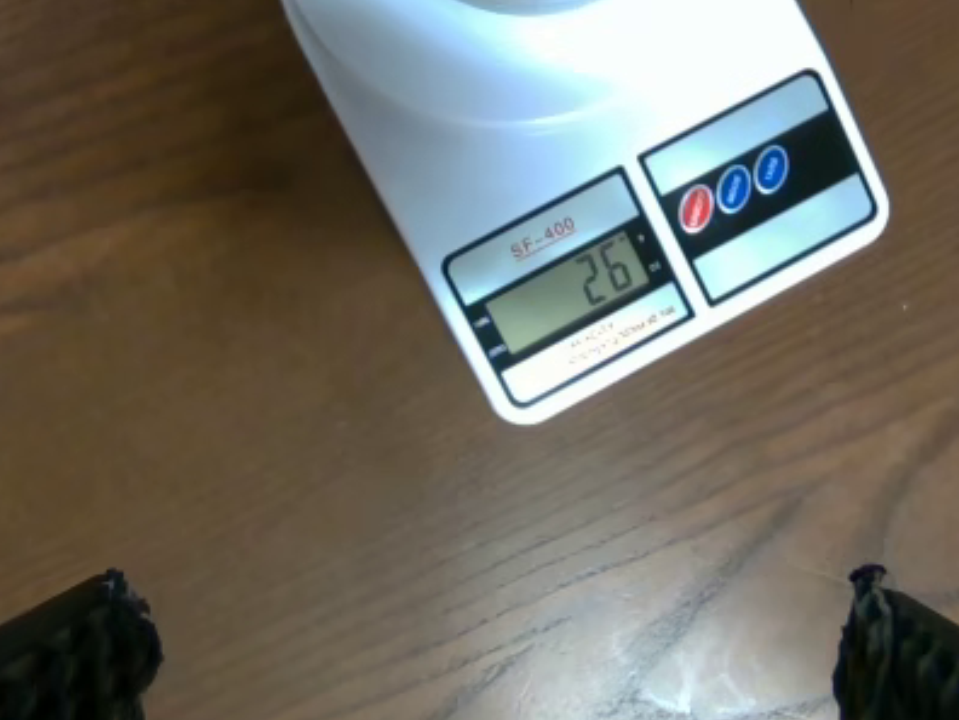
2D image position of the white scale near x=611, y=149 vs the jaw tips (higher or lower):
higher
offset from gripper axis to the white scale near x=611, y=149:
right 35mm; up 20mm
